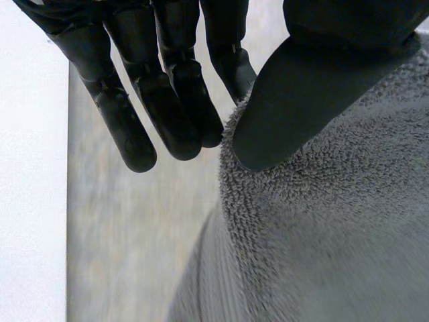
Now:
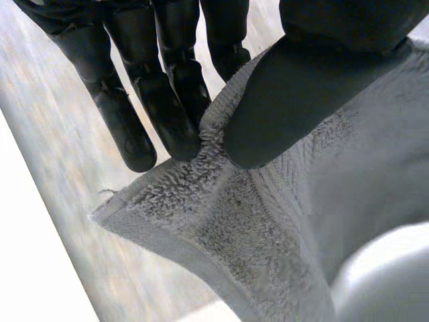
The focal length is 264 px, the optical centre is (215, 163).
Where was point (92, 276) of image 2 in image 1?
[78, 253]
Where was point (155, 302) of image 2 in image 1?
[121, 303]
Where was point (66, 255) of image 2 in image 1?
[65, 226]
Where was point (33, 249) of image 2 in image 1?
[40, 210]
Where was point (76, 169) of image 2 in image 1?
[104, 155]
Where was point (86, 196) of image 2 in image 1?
[103, 182]
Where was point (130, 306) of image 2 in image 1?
[98, 296]
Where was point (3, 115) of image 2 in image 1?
[68, 87]
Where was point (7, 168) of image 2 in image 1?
[51, 132]
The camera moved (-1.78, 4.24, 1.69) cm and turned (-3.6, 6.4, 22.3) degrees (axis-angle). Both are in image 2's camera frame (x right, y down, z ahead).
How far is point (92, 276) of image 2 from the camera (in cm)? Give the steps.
Same point in image 1: (78, 253)
Lens distortion: small
With the camera's turn undone = (78, 253) rotated by (3.6, -6.4, -22.3) degrees = (87, 292)
Disparity in y = 292 - 276 = 16 px
Pixels from centre = 292 - 163 = 129 px
Depth = (focal length * move down - pixels from centre * move ahead) / disparity = (264 * 4.24 - 129 * 1.69) / 16 = (1119.36 - 218.01) / 16 = 901.35 / 16 = 56.3 cm
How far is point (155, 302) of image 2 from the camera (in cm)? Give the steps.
Same point in image 1: (121, 303)
Lens distortion: small
With the camera's turn undone = (121, 303) rotated by (3.6, -6.4, -22.3) degrees = (149, 317)
Disparity in y = 317 - 302 = 15 px
Pixels from centre = 317 - 163 = 154 px
Depth = (focal length * move down - pixels from centre * move ahead) / disparity = (264 * 4.24 - 154 * 1.69) / 15 = (1119.36 - 260.26) / 15 = 859.1 / 15 = 57.3 cm
